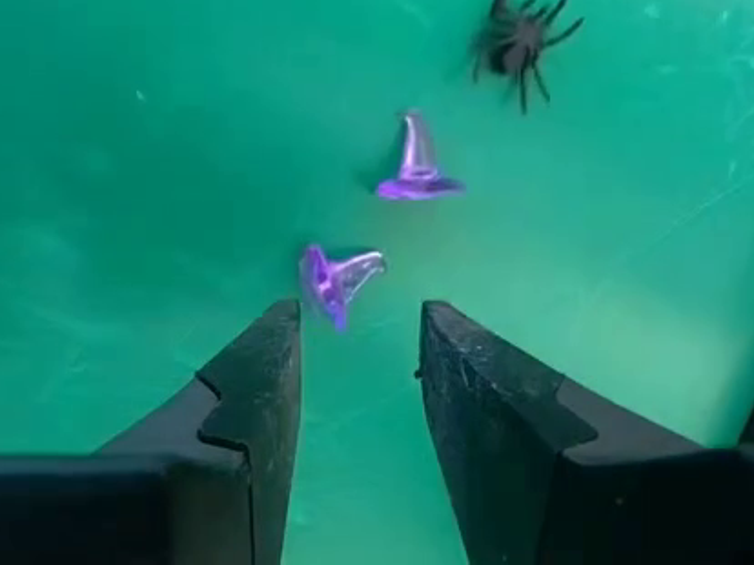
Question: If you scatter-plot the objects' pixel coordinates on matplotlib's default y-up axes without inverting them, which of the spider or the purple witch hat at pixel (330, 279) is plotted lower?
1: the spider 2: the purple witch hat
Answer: 1: the spider

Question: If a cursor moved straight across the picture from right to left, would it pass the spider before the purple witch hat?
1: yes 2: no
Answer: 1: yes

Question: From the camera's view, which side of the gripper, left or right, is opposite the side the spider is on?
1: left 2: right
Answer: 1: left

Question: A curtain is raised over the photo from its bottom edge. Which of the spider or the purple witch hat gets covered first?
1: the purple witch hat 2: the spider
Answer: 1: the purple witch hat

